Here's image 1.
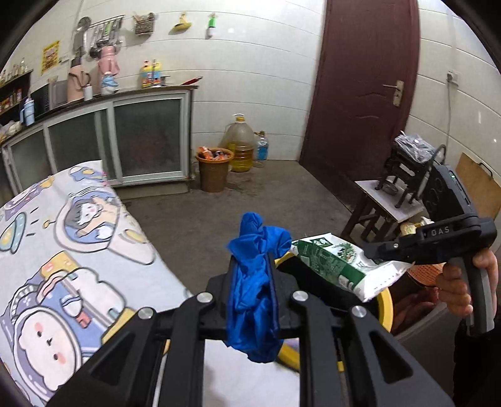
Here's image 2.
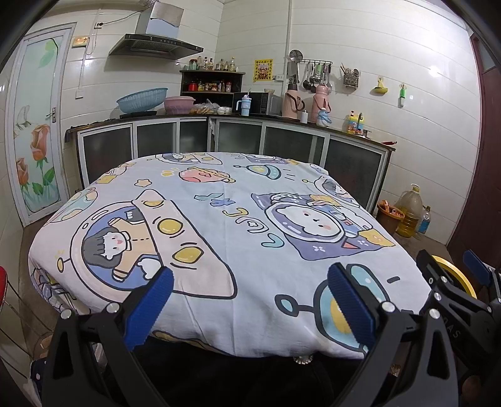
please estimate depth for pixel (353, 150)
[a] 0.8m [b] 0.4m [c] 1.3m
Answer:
[c] 1.3m
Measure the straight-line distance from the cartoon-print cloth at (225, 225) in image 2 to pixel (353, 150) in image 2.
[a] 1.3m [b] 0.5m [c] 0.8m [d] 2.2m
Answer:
[a] 1.3m
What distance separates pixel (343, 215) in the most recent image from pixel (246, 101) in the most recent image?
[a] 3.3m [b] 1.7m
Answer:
[b] 1.7m
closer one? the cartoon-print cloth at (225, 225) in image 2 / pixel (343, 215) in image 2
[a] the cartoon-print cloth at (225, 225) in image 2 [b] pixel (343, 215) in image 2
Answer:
[a] the cartoon-print cloth at (225, 225) in image 2
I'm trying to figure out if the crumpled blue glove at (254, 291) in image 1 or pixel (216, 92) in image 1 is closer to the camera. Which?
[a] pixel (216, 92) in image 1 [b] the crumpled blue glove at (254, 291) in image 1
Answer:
[b] the crumpled blue glove at (254, 291) in image 1
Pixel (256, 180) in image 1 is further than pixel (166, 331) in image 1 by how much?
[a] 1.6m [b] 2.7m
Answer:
[a] 1.6m
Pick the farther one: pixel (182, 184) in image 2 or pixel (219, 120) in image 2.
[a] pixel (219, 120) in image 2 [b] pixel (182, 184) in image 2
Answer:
[a] pixel (219, 120) in image 2
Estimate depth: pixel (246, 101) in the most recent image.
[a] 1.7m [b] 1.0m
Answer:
[a] 1.7m
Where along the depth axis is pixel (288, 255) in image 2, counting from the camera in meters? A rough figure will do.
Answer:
0.3m
